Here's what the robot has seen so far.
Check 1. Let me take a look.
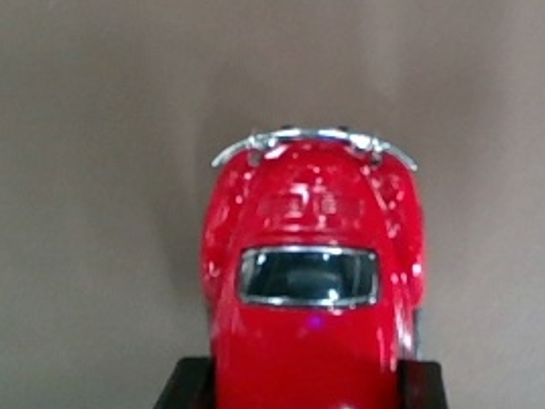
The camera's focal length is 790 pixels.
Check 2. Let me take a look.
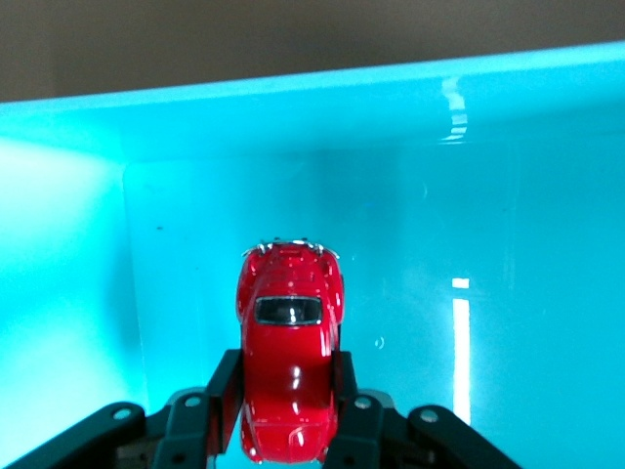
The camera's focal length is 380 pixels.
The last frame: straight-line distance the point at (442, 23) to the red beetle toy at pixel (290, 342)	17.3 cm
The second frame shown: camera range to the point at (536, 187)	19.0 cm
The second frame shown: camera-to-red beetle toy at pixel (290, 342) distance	14.1 cm
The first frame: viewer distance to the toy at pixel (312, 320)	14.2 cm
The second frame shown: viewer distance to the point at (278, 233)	21.4 cm
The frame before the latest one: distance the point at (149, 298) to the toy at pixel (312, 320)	6.1 cm
